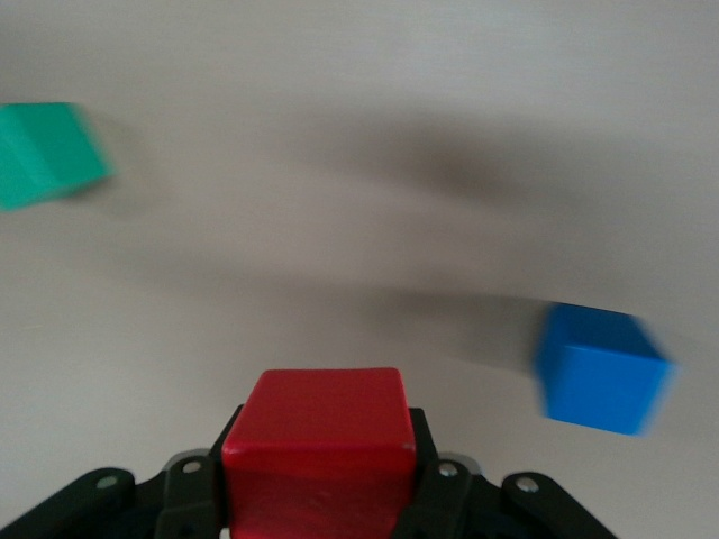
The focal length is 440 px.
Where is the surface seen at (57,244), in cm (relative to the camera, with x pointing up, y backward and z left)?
(2.1, -32.7, 23.2)

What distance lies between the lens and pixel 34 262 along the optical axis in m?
0.340

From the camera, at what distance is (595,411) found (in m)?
0.231

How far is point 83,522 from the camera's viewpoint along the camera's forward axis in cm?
9.5

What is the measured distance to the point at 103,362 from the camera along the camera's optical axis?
0.367 meters

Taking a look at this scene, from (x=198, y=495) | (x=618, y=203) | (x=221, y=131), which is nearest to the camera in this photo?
(x=198, y=495)

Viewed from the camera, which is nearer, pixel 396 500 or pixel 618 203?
pixel 396 500

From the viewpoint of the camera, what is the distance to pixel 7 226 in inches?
13.06

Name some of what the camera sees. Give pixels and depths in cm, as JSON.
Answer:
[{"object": "red block", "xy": [317, 434], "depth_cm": 11.9}, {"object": "blue block", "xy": [600, 368], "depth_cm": 22.1}]

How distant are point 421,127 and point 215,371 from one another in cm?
24.1

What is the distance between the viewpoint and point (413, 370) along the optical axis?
30.2 cm

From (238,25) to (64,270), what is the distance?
9.20 inches

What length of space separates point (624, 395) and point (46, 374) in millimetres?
453

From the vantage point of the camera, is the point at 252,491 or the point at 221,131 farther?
the point at 221,131

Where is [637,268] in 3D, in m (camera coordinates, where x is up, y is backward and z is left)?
(0.001, -0.244, -0.155)

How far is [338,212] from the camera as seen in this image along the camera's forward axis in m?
0.269

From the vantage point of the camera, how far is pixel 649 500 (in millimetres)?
302

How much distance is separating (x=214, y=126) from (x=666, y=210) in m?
0.261
